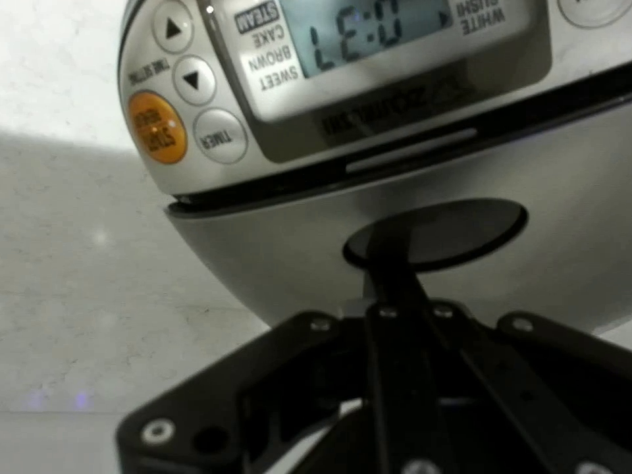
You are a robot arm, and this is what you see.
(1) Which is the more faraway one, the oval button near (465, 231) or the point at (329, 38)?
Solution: the oval button near (465, 231)
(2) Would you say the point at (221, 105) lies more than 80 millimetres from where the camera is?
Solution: yes
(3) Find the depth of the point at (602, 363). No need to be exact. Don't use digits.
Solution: one hundred seven millimetres
